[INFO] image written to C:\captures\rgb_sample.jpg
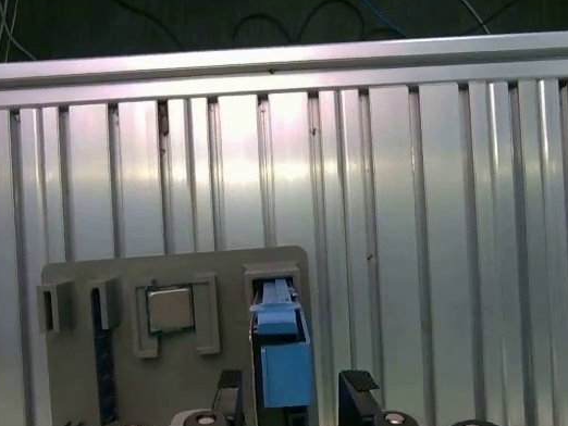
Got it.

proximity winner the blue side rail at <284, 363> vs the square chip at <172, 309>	blue side rail
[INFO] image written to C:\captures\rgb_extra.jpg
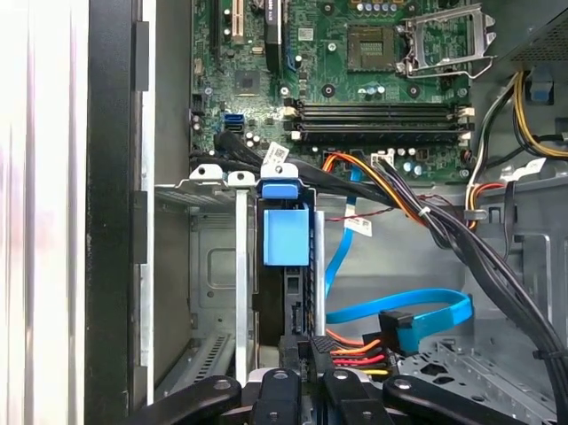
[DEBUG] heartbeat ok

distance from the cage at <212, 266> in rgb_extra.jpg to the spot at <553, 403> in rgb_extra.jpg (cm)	26.2
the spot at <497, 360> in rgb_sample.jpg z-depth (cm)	34.2
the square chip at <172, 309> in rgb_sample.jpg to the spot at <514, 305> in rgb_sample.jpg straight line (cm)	26.7
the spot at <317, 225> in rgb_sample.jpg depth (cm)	34.3
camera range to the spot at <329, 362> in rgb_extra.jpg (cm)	13.2
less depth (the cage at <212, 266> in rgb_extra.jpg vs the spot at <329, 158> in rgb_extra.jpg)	spot at <329, 158> in rgb_extra.jpg
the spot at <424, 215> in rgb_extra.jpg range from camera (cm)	24.6
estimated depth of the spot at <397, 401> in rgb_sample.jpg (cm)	33.8
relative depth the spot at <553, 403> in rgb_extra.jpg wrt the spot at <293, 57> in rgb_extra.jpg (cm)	-9.2
